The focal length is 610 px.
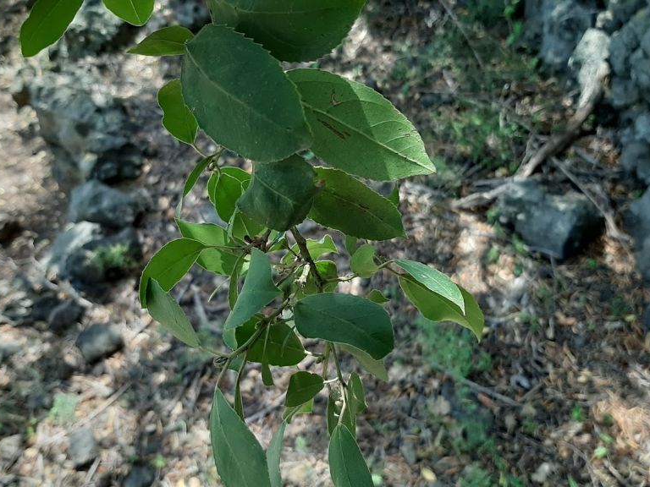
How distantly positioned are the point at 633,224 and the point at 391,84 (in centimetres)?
128

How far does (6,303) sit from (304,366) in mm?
1401

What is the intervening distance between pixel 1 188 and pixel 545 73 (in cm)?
302

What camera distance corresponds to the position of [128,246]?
8.77 ft

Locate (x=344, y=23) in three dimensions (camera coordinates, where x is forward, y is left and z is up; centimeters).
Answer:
(37, -1, 13)

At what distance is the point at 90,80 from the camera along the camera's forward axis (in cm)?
345

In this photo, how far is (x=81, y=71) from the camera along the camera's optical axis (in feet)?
11.6

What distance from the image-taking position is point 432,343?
7.26ft

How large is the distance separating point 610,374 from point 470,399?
49 cm

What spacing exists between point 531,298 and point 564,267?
0.63 ft

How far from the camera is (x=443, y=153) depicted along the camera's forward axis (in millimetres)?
2690

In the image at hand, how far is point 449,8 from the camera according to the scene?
3175 millimetres

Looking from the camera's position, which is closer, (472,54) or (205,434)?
(205,434)

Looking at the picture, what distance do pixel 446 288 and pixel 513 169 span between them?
89.2 inches

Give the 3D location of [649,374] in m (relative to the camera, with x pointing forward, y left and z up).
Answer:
(2.11, -1.11, -0.45)

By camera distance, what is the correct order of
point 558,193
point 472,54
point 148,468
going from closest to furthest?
point 148,468 → point 558,193 → point 472,54

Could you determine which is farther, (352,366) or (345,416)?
(352,366)

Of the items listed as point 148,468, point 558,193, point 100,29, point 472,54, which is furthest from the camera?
point 100,29

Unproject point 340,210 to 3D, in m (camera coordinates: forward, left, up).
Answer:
(0.47, -0.01, 0.03)

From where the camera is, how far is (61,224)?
3.20 meters

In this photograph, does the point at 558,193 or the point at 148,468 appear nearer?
the point at 148,468

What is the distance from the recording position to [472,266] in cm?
240

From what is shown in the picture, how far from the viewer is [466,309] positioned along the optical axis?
23.2 inches
